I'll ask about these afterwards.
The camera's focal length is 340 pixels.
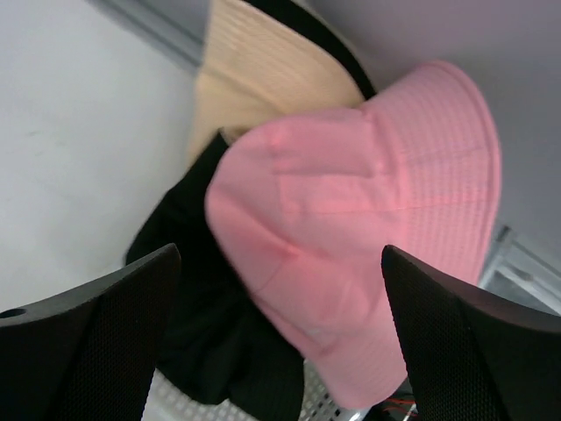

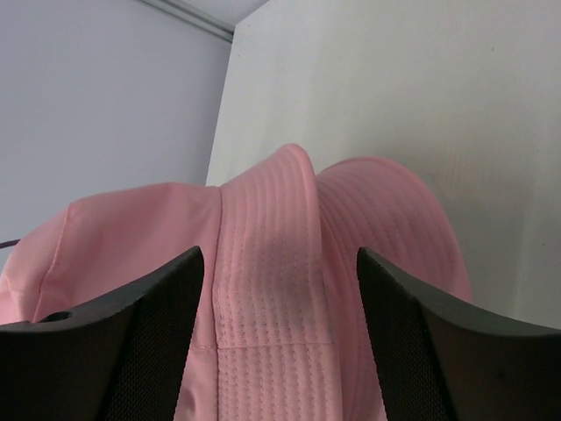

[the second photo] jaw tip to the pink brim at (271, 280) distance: 0.8 inches.
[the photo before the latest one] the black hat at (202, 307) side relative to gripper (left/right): Left.
